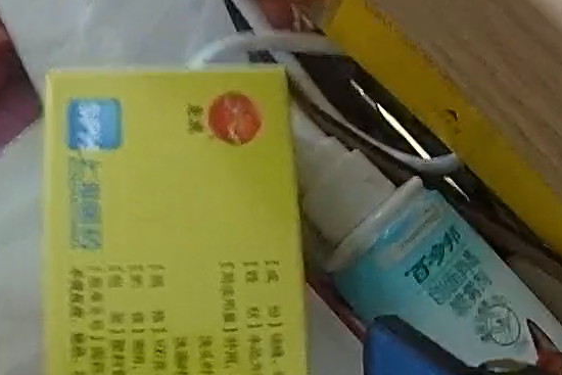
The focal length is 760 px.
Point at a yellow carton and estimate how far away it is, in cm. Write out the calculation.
Location: (173, 224)
Endpoints: (45, 308), (304, 297)
Apparent size = sqrt((304 - 45)^2 + (308 - 297)^2) = 259 px
Actual size: about 5.1 cm
Distance = focal length * actual size / apparent size = 760 * 5.1 / 259 = 15.0 cm
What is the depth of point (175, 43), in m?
0.20
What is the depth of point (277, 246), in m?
0.15
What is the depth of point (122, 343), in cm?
14.3
